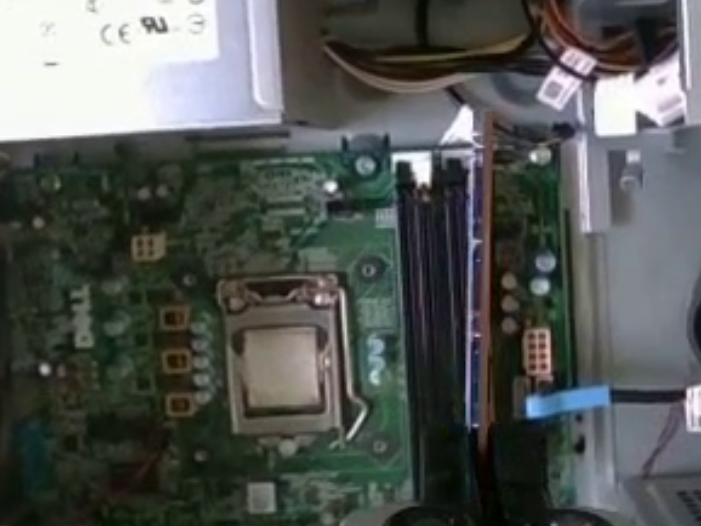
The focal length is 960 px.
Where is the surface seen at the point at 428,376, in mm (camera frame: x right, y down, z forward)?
(32, 47, 398)

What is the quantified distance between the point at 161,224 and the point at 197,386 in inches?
2.75

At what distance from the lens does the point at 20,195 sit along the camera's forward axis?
15.97 inches

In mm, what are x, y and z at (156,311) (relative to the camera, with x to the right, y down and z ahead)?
(-81, 20, 409)

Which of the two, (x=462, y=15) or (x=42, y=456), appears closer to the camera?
(x=462, y=15)

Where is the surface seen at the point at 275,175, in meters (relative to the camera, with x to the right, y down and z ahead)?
(-0.031, -0.036, 0.398)

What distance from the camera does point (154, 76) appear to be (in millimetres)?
254

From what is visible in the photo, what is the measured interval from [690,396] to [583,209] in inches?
3.44

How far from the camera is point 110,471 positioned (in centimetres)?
42.0

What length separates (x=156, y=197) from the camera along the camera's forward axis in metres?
0.402

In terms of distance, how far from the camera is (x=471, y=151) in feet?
1.278

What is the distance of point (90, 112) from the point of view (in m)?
0.257

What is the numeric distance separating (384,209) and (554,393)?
10.1cm

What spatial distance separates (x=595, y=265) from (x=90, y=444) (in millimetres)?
229

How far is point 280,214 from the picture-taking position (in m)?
0.400

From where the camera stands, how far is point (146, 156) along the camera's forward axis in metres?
0.405

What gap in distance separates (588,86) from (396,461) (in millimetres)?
176

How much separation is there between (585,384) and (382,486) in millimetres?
97

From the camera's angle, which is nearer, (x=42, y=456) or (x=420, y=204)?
(x=420, y=204)

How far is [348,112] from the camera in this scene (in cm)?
40.2
